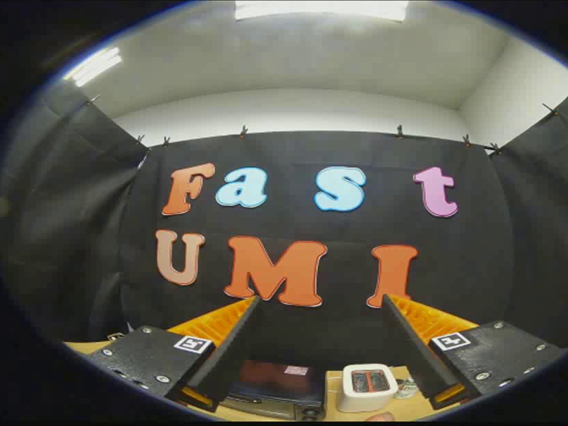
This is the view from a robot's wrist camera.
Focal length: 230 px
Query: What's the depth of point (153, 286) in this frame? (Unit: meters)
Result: ~0.863 m
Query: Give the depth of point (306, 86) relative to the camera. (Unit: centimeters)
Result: ~227.5 cm
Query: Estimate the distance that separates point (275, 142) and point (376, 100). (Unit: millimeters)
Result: ~2025 mm
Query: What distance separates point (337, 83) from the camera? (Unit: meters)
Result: ~2.187 m
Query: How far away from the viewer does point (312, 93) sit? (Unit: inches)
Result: ~89.9 in
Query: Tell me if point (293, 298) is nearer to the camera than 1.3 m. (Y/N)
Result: Y
